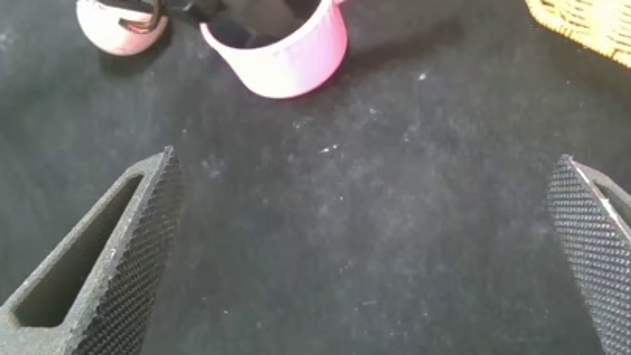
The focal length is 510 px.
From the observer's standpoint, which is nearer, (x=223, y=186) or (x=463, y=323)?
(x=463, y=323)

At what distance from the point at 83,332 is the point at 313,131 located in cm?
25.4

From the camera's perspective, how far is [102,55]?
1.415ft

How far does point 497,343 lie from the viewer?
0.792 ft

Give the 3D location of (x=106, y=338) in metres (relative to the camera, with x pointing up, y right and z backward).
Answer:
(-0.030, -0.038, -0.092)

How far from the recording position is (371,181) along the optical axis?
301mm

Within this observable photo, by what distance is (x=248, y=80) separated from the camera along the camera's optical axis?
34.0 cm

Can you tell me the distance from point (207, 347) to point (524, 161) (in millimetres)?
207

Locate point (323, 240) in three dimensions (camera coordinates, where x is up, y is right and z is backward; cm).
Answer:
(-3.7, 0.5, -29.5)

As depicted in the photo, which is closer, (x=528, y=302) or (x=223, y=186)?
(x=528, y=302)

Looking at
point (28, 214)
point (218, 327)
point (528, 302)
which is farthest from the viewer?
point (28, 214)

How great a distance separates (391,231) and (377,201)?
20 mm

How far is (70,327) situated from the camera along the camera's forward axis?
0.281ft

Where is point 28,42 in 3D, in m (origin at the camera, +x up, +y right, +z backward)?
(0.124, -0.263, -0.473)

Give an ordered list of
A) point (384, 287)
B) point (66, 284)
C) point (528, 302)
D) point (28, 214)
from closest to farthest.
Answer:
point (66, 284)
point (528, 302)
point (384, 287)
point (28, 214)

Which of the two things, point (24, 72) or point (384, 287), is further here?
point (24, 72)

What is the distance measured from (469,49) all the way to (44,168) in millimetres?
325

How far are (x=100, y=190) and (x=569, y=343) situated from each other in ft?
1.030

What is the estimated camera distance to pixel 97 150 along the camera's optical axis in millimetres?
386

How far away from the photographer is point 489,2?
1.075 ft

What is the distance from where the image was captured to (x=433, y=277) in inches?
10.43

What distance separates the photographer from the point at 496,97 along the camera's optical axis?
298mm
